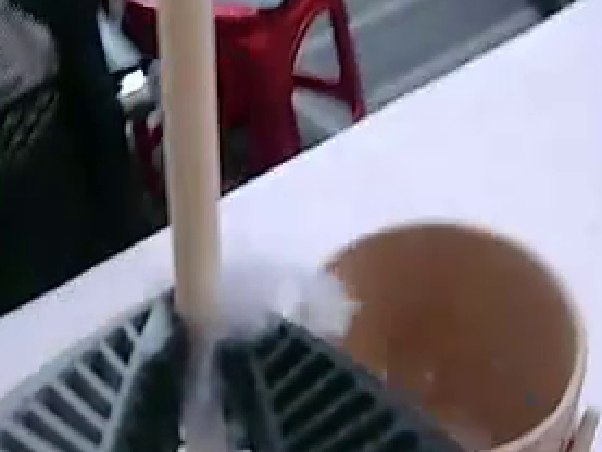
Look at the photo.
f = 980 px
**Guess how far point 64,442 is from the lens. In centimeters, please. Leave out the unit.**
10.0

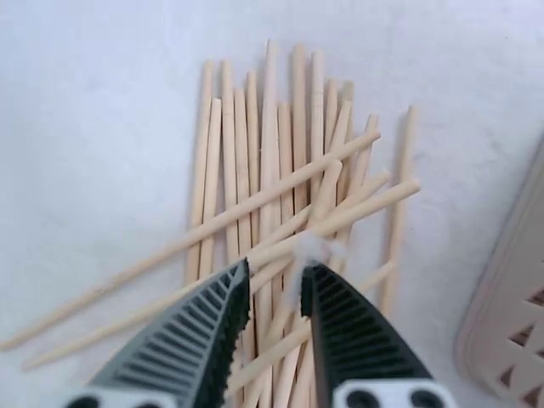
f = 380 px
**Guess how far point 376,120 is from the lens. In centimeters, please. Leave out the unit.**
17.0

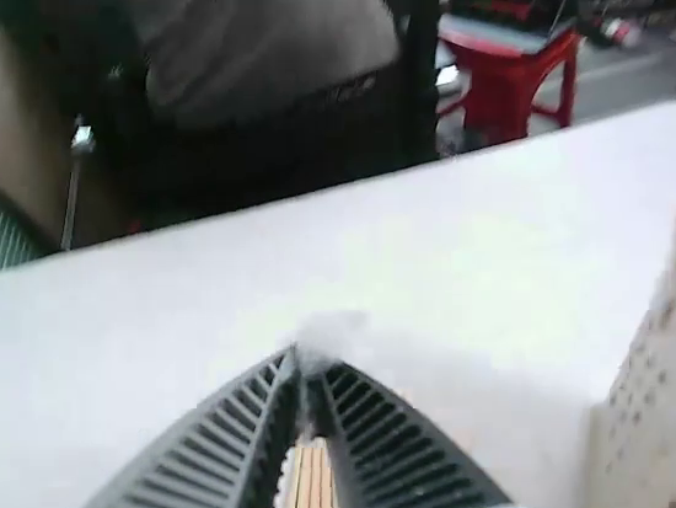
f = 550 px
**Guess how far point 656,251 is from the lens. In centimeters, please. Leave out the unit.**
35.1

